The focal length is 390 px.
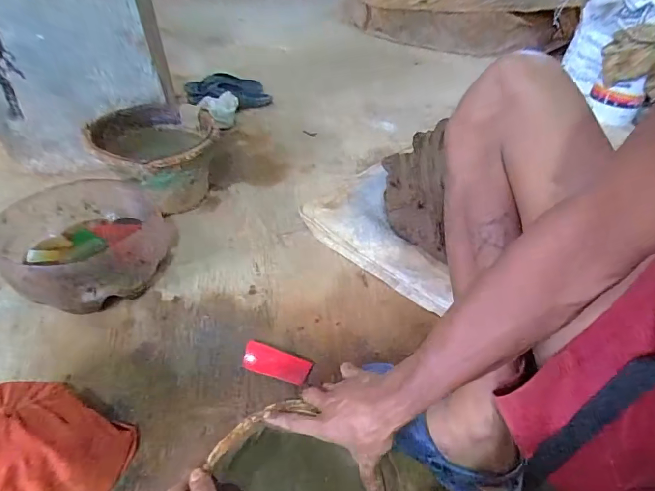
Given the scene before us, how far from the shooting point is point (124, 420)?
55.0cm

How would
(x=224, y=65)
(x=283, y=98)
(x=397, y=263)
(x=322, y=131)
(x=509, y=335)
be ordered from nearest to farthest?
(x=509, y=335), (x=397, y=263), (x=322, y=131), (x=283, y=98), (x=224, y=65)

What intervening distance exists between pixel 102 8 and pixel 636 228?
3.111 ft

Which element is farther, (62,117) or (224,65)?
(224,65)

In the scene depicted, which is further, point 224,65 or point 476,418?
point 224,65

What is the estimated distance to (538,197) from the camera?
373mm

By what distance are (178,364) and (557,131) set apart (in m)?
0.596

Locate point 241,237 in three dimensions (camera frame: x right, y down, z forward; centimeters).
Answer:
(-17.8, -1.6, 83.6)

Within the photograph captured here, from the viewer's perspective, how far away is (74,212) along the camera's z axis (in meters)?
0.783

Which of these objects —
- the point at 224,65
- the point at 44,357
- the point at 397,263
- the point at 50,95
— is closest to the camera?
the point at 44,357

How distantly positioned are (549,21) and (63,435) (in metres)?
2.369

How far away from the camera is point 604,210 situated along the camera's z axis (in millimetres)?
268

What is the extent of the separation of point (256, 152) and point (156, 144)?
245mm

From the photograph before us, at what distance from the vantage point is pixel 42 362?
61.2 centimetres

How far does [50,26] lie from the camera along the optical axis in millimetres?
803

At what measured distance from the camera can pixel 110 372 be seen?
0.615 meters

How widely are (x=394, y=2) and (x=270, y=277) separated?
64.97 inches

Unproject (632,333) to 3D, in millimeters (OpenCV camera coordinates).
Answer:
(287, 83, 352)

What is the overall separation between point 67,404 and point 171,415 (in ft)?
0.431

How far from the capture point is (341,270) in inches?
30.87

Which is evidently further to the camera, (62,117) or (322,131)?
(322,131)

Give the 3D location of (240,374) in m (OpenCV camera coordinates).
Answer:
(-0.132, 0.199, 0.606)

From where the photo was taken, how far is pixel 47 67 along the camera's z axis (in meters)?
0.850
